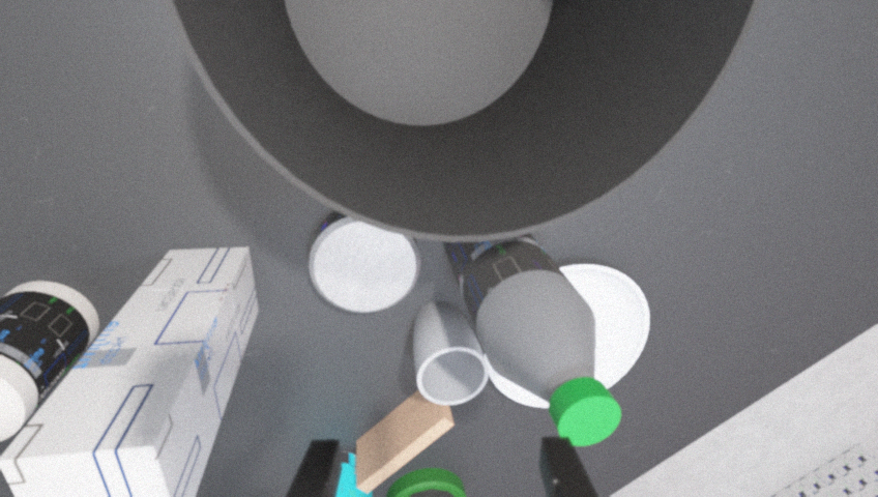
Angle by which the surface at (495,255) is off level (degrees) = 90
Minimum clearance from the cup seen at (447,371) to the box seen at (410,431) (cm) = 3.6
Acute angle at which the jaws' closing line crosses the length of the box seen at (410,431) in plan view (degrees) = 41
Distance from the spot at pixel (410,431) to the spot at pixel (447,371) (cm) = 7.4
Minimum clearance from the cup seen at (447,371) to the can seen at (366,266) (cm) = 3.0
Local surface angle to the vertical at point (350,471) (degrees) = 0
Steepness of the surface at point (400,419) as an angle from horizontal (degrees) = 90
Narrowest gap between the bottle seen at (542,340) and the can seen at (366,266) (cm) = 2.3
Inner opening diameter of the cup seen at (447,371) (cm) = 5.0
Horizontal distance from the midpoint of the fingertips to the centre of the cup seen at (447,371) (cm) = 14.7
